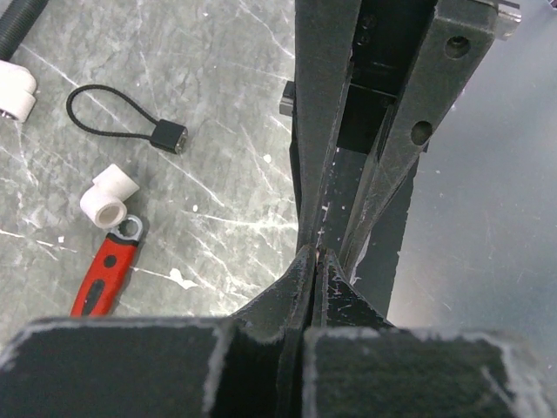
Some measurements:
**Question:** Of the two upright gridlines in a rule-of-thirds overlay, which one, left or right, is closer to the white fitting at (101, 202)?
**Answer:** Left.

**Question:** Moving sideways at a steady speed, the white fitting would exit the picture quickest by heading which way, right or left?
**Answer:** Left.

